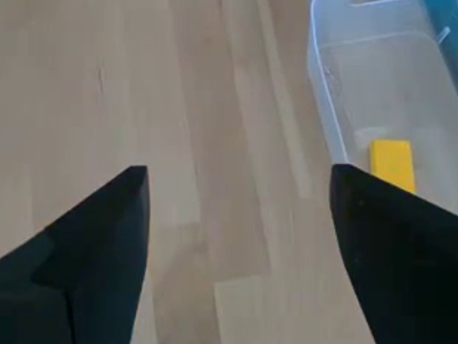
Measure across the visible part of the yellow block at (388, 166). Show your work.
Real size ~ 3.3 cm
Endpoints: (371, 168), (412, 165)
Apparent size = sqrt((412 - 371)**2 + (168 - 165)**2) = 41 px
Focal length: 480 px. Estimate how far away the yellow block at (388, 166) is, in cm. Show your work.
Distance from the camera = focal length * real size / apparent size = 480 * 3.3 / 41 = 38.6 cm
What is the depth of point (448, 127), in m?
0.409
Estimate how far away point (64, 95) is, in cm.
44.2
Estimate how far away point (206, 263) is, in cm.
38.0
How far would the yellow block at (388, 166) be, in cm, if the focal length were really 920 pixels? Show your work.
Distance from the camera = focal length * real size / apparent size = 920 * 3.3 / 41 = 74.0 cm
